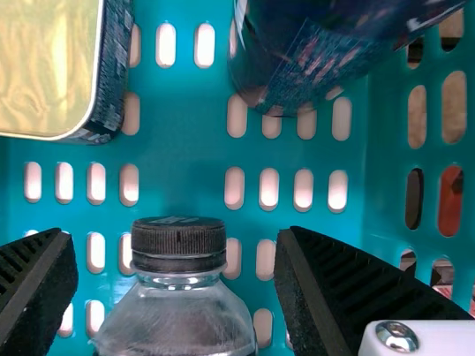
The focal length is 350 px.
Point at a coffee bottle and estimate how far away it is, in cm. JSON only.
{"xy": [179, 328], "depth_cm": 12.4}
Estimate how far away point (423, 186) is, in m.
0.147
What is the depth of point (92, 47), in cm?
13.4
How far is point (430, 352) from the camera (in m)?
0.061
